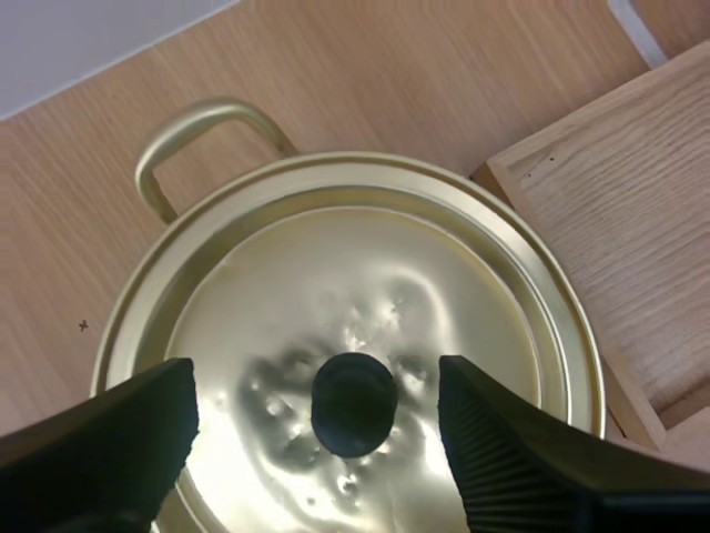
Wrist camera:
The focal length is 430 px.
1. The black knob — how wide is it in reality, in cm? Number only.
2.5
2. distance from camera to the black knob, in cm? Number only.
12.3
